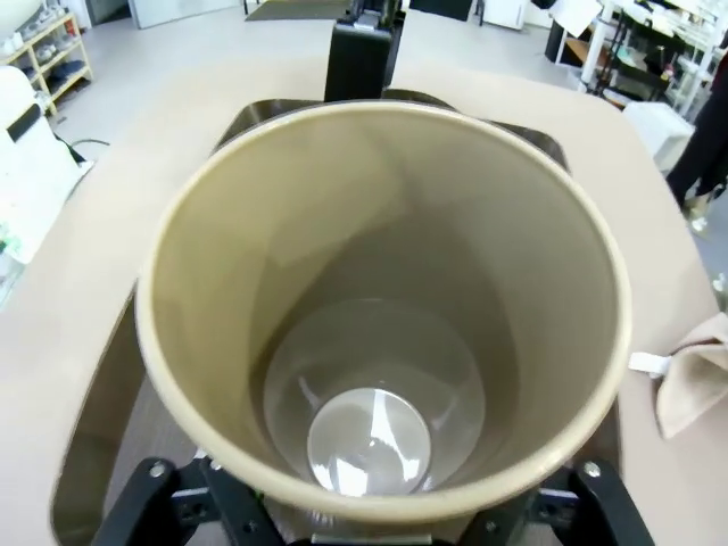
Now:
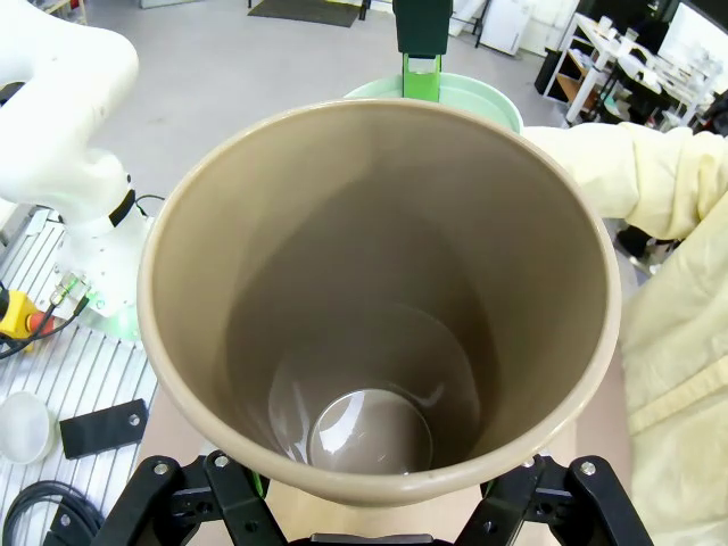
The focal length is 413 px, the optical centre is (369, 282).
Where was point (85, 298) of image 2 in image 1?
[4, 244]
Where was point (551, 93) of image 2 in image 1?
[563, 60]
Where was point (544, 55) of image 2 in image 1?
[550, 26]
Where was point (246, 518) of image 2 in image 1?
on the gripper
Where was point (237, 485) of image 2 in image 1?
on the gripper
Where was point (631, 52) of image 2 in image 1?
[636, 3]
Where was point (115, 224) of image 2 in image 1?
[15, 141]
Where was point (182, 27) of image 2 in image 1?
[179, 40]
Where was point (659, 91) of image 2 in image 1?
[671, 35]
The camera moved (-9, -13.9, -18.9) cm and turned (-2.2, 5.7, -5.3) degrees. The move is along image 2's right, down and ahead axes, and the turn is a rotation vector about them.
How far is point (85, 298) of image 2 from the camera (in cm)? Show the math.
Match in image 1: (4, 244)
Lens distortion: too large to triangulate
Depth by eye ≈ 53.6 cm
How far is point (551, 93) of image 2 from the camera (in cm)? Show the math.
Match in image 1: (563, 60)
Lens distortion: too large to triangulate
Depth by eye ≈ 278.4 cm
